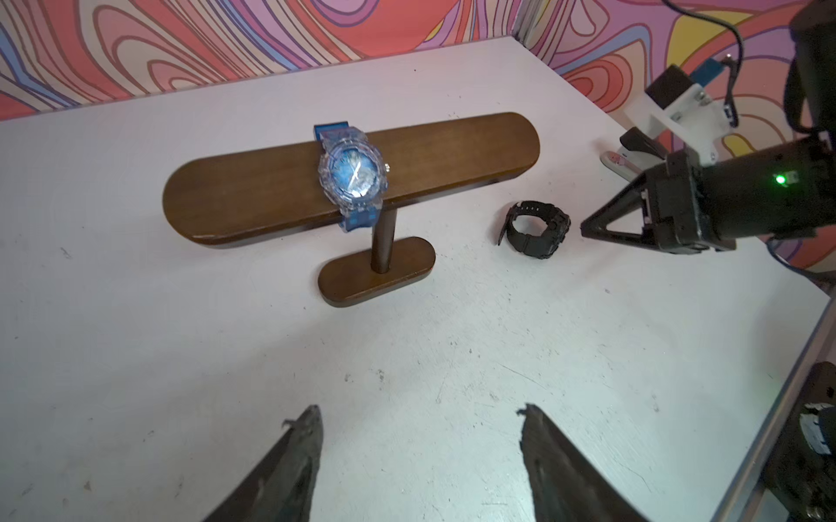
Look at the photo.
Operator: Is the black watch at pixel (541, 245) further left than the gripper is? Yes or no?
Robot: no
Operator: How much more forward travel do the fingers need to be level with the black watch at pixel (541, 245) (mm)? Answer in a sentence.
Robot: Moving straight along its axis, the tool tip reaches the level of the black watch at pixel (541, 245) after 245 millimeters.
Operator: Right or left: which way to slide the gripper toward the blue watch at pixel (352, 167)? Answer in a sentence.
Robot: Relative to the gripper, the blue watch at pixel (352, 167) is on the left.
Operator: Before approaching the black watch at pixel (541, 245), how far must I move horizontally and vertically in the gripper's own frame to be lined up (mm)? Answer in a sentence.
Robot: The alignment correction needed for the black watch at pixel (541, 245) in the gripper's frame is 141 millimeters right and 54 millimeters down.
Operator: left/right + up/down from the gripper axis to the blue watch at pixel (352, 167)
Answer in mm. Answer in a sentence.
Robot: The alignment correction needed for the blue watch at pixel (352, 167) in the gripper's frame is 37 millimeters left and 56 millimeters up.
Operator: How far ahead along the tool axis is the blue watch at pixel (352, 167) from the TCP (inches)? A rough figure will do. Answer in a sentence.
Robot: The remaining forward travel before the fingers are even with the blue watch at pixel (352, 167) is 4 inches.
